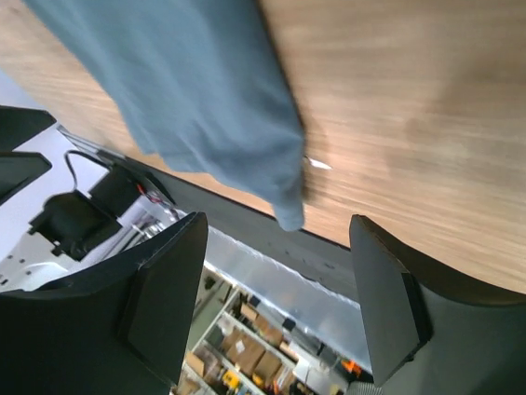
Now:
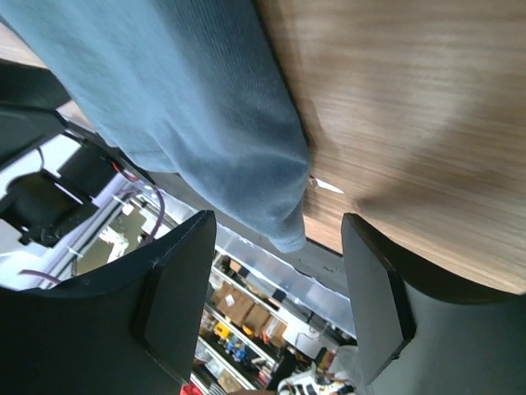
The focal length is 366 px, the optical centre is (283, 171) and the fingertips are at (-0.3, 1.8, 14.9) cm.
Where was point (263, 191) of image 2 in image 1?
[268, 164]
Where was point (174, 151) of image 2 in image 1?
[200, 146]
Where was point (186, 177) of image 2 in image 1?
[209, 167]
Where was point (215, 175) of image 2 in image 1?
[232, 160]
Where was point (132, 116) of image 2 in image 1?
[168, 122]
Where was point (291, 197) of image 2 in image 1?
[290, 169]
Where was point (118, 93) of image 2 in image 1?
[160, 100]
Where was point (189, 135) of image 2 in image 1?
[213, 130]
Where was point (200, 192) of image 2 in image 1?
[219, 178]
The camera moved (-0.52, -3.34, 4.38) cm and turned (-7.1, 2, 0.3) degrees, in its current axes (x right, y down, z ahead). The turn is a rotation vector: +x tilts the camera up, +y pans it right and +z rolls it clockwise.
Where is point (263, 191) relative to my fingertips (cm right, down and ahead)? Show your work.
In image 1: (268, 164)
Lens distortion: small
With the camera's turn undone = (268, 164) rotated by (7.1, -2, -0.3) degrees = (255, 118)
Disparity in y = 118 - 191 = -73 px
Pixels from centre = 118 - 171 = -53 px
Depth = (focal length * move down - pixels from centre * move ahead) / disparity = (366 * (-3.34) - (-53) * 4.38) / (-73) = (-1222.44 - (-232.14)) / (-73) = -990.3 / (-73) = 13.6 cm
Right of the camera = (x - centre x) * depth / focal length = (263 - 283) * 13.6 / 366 = -0.7 cm
Down from the camera = (y - centre y) * depth / focal length = (191 - 171) * 13.6 / 366 = 0.7 cm
From the fingertips = (right, down, depth) - fingertips = (-0.7, 0.7, 13.6) - (-0.3, 1.8, 14.9) = (-0.4, -1.1, -1.3) cm
Would the fingertips close on that exact spot? maybe
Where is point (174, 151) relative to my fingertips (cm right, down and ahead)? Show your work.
In image 1: (200, 146)
Lens distortion: small
With the camera's turn undone = (200, 146) rotated by (7.1, -2, -0.3) degrees = (185, 100)
Disparity in y = 100 - 151 = -51 px
Pixels from centre = 100 - 171 = -71 px
Depth = (focal length * move down - pixels from centre * move ahead) / disparity = (366 * (-3.34) - (-71) * 4.38) / (-51) = (-1222.44 - (-310.98)) / (-51) = -911.46 / (-51) = 17.9 cm
Right of the camera = (x - centre x) * depth / focal length = (174 - 283) * 17.9 / 366 = -5.3 cm
Down from the camera = (y - centre y) * depth / focal length = (151 - 171) * 17.9 / 366 = -1.0 cm
From the fingertips = (right, down, depth) - fingertips = (-5.3, -1.0, 17.9) - (-0.3, 1.8, 14.9) = (-5.0, -2.8, 3.0) cm
Would the fingertips close on that exact spot? no
